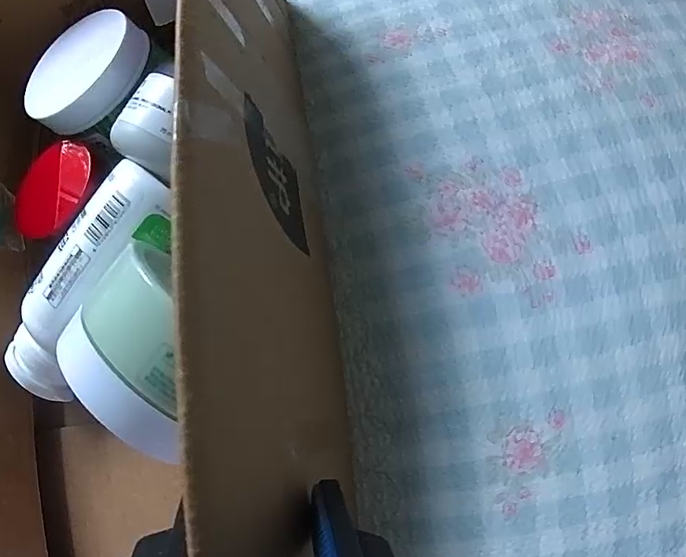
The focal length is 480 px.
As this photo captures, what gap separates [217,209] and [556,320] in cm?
12.7

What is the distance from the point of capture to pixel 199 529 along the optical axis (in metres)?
0.073

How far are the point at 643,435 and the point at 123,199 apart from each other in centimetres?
21.2

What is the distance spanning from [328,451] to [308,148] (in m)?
0.127

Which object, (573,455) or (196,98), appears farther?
(573,455)

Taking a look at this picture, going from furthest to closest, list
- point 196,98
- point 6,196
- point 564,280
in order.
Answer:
1. point 6,196
2. point 564,280
3. point 196,98

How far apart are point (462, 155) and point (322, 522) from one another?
0.512 ft

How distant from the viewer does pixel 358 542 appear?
0.284ft

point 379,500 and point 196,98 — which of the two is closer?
point 196,98

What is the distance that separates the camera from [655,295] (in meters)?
0.158

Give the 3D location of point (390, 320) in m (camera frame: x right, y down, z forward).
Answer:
(0.018, 0.016, 0.186)

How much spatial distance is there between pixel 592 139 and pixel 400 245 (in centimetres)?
9.8

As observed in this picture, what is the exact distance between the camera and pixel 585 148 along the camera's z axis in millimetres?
181

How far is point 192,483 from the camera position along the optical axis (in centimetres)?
7.5

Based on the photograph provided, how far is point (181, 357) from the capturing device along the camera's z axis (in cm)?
8.2

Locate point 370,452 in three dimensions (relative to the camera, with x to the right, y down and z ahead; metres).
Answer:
(0.012, 0.065, 0.173)

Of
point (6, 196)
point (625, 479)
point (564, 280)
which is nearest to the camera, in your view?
point (625, 479)

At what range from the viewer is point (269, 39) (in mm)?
194

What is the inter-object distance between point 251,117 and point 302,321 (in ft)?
0.222

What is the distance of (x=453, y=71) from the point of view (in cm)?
20.9

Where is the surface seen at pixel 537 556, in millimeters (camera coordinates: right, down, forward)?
(75, 94, 143)

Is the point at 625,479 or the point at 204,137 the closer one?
the point at 204,137

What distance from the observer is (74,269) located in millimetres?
165
